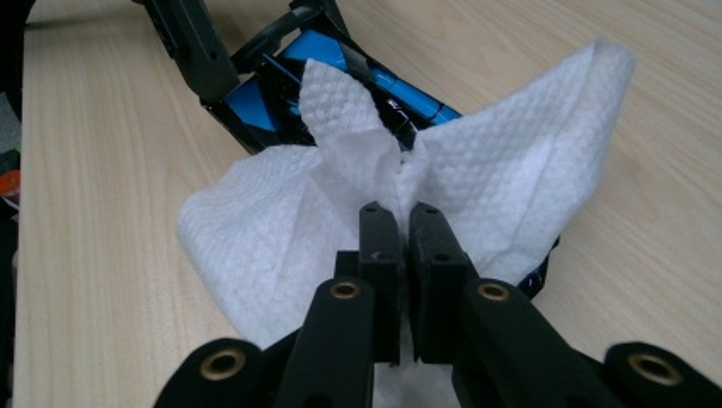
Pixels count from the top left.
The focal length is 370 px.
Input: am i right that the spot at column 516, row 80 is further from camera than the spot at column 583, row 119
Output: Yes.
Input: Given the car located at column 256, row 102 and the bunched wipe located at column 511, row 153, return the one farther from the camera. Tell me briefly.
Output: I think the car.
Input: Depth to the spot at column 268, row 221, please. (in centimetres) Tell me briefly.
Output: About 11.5 cm from the camera.
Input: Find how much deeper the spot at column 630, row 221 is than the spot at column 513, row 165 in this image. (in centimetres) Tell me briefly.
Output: By about 2.9 cm.
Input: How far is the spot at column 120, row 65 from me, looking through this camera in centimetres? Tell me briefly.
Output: The camera is 23.1 cm from the spot at column 120, row 65.
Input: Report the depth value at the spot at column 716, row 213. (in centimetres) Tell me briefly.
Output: Looks like 14.0 cm.
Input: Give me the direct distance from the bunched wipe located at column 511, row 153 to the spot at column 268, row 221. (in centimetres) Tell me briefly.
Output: Straight line: 7.7 cm.
